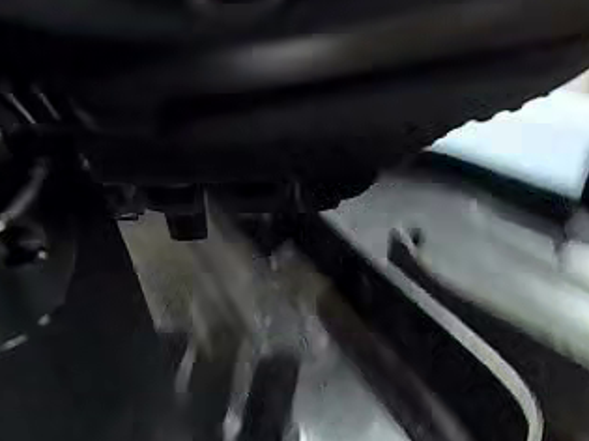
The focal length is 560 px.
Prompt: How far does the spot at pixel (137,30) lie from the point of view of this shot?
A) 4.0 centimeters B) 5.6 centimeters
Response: B)

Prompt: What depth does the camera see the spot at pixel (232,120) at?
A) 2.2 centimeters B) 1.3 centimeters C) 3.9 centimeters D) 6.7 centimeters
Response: D)

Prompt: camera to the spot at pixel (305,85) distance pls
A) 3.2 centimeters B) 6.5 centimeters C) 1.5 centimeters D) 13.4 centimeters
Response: B)

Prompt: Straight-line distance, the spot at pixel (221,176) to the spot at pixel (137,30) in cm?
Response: 2.3 centimeters

